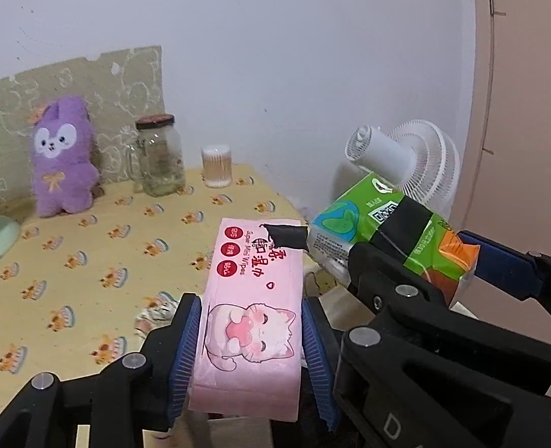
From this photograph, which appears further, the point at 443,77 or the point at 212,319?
the point at 443,77

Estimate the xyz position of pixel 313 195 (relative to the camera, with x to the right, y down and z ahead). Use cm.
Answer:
(10.5, -7.7, 85.6)

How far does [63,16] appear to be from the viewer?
1.305 ft

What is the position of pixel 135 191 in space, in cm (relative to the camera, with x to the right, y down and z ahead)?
(-27.0, -6.3, 56.3)

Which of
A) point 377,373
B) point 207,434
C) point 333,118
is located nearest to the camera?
point 377,373

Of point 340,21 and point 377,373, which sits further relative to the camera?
point 340,21

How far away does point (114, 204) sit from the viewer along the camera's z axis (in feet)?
1.702

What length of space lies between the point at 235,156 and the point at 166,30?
12.84 inches

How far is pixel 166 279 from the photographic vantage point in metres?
0.347

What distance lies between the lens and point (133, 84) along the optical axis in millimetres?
534

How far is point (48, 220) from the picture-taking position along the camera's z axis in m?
0.461

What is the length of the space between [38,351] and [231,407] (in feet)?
0.874

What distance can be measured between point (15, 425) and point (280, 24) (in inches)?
29.47

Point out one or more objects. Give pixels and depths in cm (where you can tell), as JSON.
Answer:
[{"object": "glass jar", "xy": [158, 161]}, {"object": "yellow-clothed table", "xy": [41, 273], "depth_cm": 33.4}, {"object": "green pack", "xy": [376, 232], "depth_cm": 12.7}, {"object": "pink wipes pack", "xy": [257, 268], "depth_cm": 13.1}, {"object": "purple plush toy", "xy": [62, 156], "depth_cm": 44.4}]

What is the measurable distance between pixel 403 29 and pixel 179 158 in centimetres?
73.4

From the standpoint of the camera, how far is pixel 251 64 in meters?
0.621

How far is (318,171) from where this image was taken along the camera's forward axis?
828 millimetres

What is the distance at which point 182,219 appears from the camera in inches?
18.47
